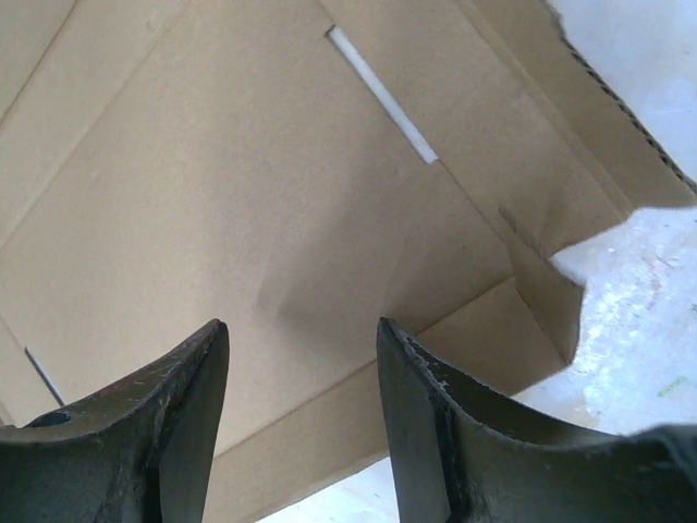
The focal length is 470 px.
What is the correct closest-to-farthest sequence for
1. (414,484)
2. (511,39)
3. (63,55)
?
(414,484)
(511,39)
(63,55)

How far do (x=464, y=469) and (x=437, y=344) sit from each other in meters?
0.08

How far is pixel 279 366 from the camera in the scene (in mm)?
167

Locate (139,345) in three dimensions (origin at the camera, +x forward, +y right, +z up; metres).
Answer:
(0.187, -0.085, -0.035)

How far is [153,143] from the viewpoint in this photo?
0.16 meters

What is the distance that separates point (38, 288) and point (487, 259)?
0.615ft

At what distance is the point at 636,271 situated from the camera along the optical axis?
129 mm

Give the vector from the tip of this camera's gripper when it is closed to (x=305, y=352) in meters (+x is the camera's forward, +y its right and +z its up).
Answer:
(0.014, 0.000, -0.010)

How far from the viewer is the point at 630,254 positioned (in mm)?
129

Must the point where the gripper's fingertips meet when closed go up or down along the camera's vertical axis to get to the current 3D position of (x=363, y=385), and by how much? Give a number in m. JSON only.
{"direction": "down", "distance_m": 0.020}

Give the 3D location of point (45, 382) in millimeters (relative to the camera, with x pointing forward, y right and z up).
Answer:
(210, -143, -57)

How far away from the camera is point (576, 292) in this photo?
134mm

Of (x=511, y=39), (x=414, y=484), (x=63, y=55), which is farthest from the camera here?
(x=63, y=55)

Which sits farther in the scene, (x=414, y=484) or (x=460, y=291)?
(x=460, y=291)

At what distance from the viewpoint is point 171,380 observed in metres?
0.09

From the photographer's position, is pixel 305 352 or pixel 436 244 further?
pixel 305 352

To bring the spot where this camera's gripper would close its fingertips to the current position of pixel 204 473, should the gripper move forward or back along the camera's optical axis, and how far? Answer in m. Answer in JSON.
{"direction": "back", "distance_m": 0.035}

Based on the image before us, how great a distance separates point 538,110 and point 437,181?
0.03 m

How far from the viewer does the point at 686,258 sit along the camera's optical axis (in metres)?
0.12

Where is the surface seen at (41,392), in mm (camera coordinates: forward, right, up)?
(212, -146, -63)

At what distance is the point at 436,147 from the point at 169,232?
0.10 m

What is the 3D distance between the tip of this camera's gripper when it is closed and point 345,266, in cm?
2.4

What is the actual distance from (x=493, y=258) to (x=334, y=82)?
0.227 feet

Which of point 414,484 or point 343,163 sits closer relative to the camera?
point 414,484

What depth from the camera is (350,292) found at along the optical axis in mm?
153

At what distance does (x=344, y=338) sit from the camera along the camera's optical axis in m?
0.16

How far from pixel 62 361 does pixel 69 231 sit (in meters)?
0.06
